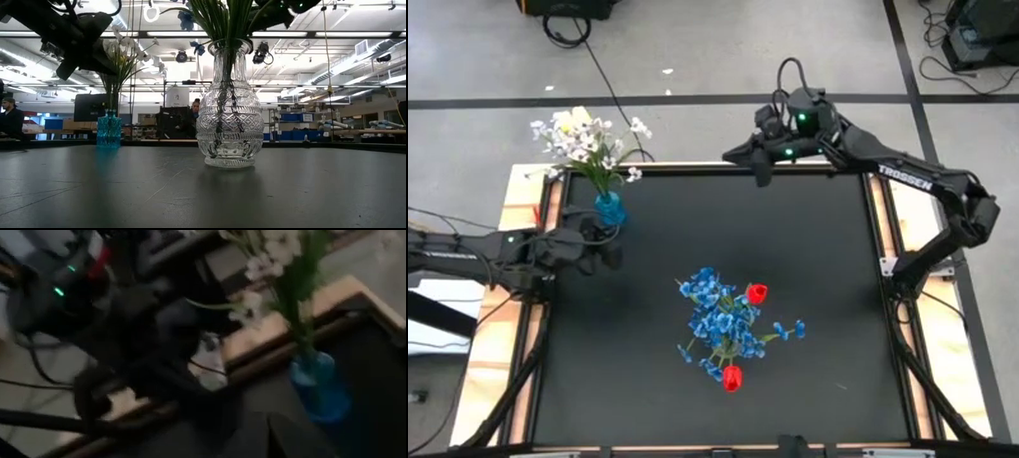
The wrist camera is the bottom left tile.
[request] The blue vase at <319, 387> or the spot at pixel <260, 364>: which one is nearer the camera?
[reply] the blue vase at <319, 387>
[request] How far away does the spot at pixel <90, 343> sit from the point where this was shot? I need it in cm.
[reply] 42.0 centimeters
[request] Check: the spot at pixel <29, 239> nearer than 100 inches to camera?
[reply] no
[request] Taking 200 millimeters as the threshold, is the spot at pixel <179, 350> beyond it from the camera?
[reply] yes
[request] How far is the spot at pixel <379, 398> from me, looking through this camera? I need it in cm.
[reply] 46.9 centimeters
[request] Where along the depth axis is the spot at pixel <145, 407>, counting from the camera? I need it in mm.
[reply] 724 millimeters
